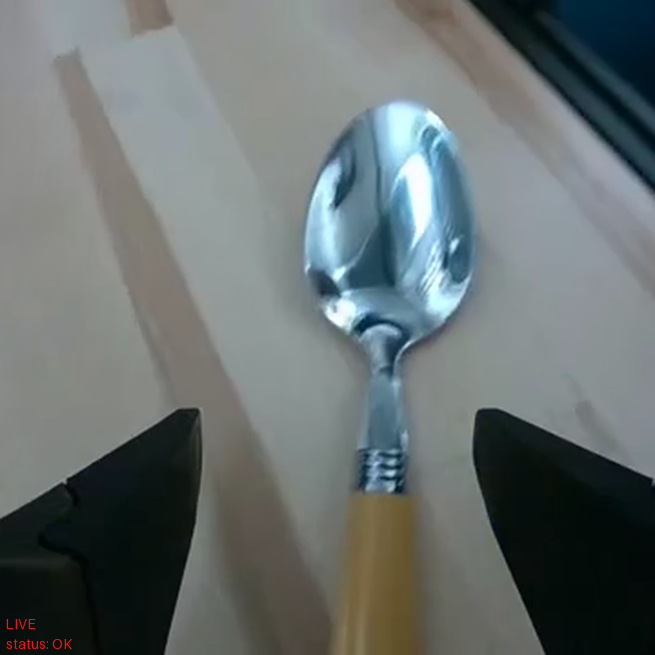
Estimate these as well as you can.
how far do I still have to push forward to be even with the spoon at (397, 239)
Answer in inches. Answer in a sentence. The forward distance from the fingertips along the gripper's axis to the spoon at (397, 239) is 1.2 in.
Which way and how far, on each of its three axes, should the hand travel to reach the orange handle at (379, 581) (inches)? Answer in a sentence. The end effector reaches the orange handle at (379, 581) with its fingertips after moving 0.3 in to the right, 0.9 in down and 0.5 in back.
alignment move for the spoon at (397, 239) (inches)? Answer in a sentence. The end effector points straight at the spoon at (397, 239) after shifting 0.6 in to the right and 1.2 in up.
